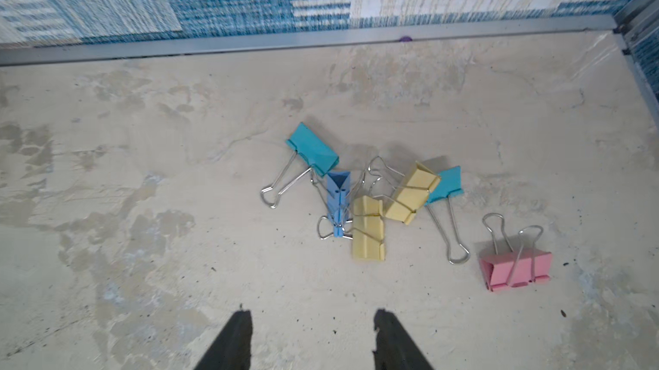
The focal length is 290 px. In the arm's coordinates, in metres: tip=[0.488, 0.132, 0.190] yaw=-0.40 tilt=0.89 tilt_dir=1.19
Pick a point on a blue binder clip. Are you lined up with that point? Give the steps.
Blue binder clip: at (447, 188)
Where the gripper would land if lowered straight down: (317, 316)
Offset right in the picture ≈ 0.122 m
Offset up in the picture ≈ 0.102 m
Picture right, in the arm's axes = (cos(yaw), sin(yaw)) = (cos(-0.40), sin(-0.40)) = (0.921, -0.389)
Picture up, in the arm's axes = (-sin(yaw), cos(yaw)) = (0.389, 0.921)
Move = offset right × picture right + offset up × picture up = 0.122 × (0.921, -0.389) + 0.102 × (0.389, 0.921) = (0.152, 0.046) m
Target = tip + move = (0.488, 0.132) + (0.152, 0.046) = (0.640, 0.178) m
Length of the move = √(0.152² + 0.046²) = 0.159 m
Lined up (within 0.02 m)? 0.159 ≥ 0.02, so no
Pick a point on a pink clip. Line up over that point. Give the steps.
Pink clip: at (513, 269)
Where the gripper would land if lowered straight down: (317, 316)
Offset right in the picture ≈ 0.162 m
Offset up in the picture ≈ 0.035 m
Picture right, in the arm's axes = (cos(yaw), sin(yaw)) = (cos(-0.40), sin(-0.40)) = (0.921, -0.389)
Picture up, in the arm's axes = (-sin(yaw), cos(yaw)) = (0.389, 0.921)
Move = offset right × picture right + offset up × picture up = 0.162 × (0.921, -0.389) + 0.035 × (0.389, 0.921) = (0.163, -0.031) m
Target = tip + move = (0.488, 0.132) + (0.163, -0.031) = (0.651, 0.101) m
Length of the move = √(0.163² + (-0.031)²) = 0.166 m
Lined up to begin with (within 0.02 m)? 0.166 ≥ 0.02, so no
